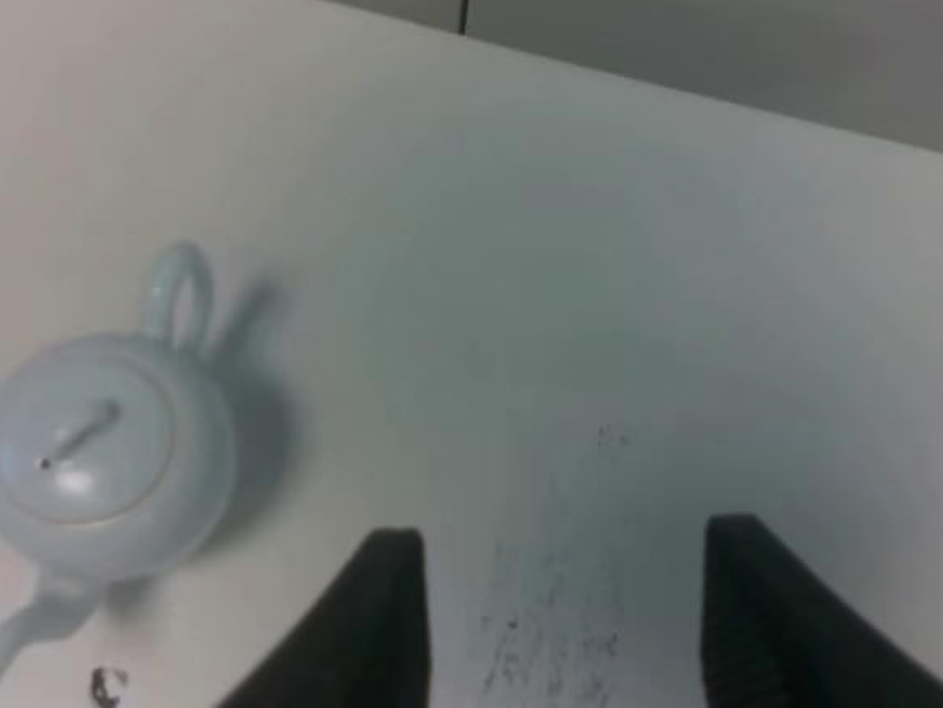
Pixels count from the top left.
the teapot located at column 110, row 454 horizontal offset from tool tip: 112 millimeters left
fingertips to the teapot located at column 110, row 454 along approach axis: 132 millimeters
